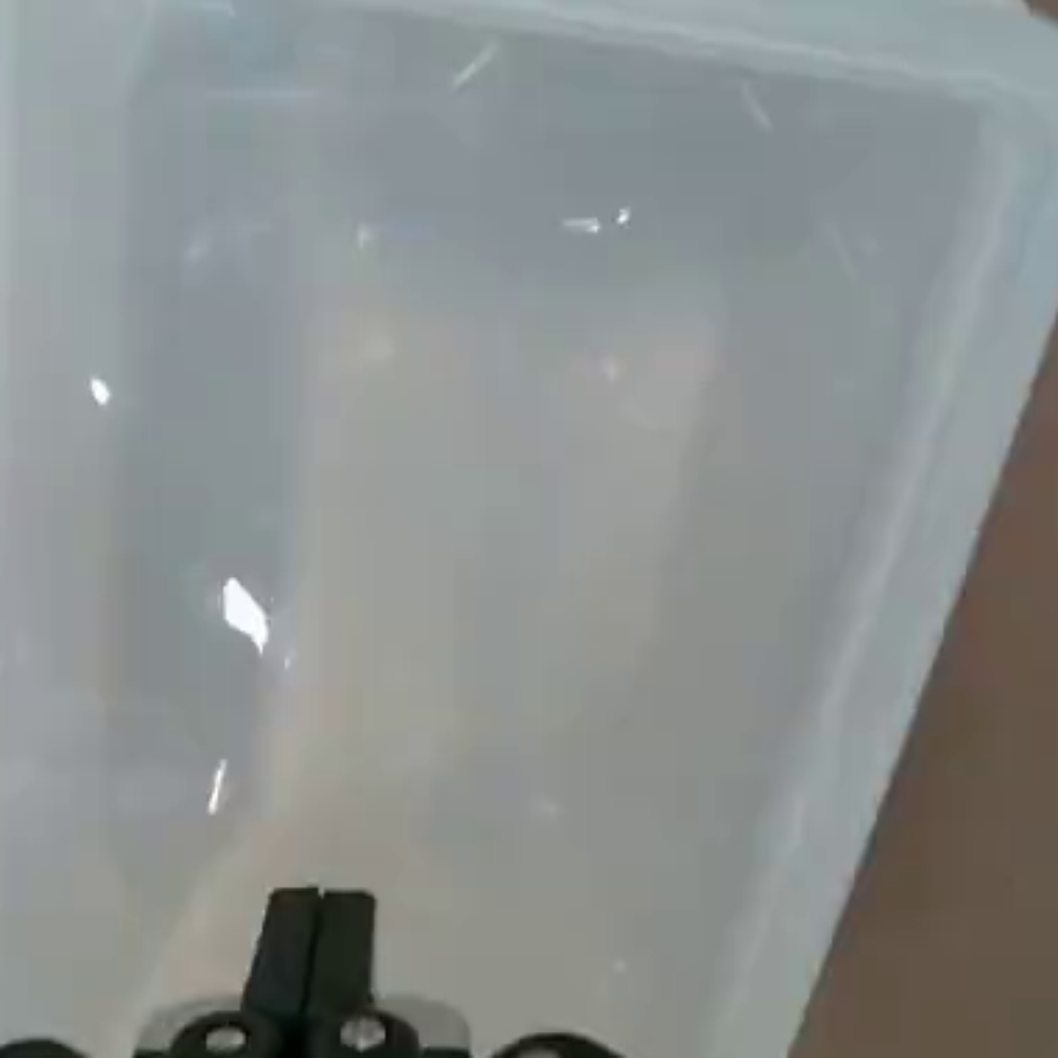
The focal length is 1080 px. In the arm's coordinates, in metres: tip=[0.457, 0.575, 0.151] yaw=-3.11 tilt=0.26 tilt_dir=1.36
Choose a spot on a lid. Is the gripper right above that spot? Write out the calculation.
Lid: at (481, 316)
Spot straight below the gripper: (388, 592)
Offset right in the picture ≈ 0.022 m
Offset up in the picture ≈ 0.068 m
Picture right, in the arm's axes = (cos(yaw), sin(yaw)) = (cos(-3.11), sin(-3.11)) = (-1.000, -0.032)
Picture up, in the arm's axes = (-sin(yaw), cos(yaw)) = (0.032, -1.000)
Move = offset right × picture right + offset up × picture up = 0.022 × (-1.000, -0.032) + 0.068 × (0.032, -1.000) = (-0.020, -0.069) m
New position = tip + move = (0.457, 0.575) + (-0.020, -0.069) = (0.437, 0.506) m
Distance to move = √((-0.020)² + (-0.069)²) = 0.072 m
Lined up (within 0.02 m)? 0.072 ≥ 0.02, so no
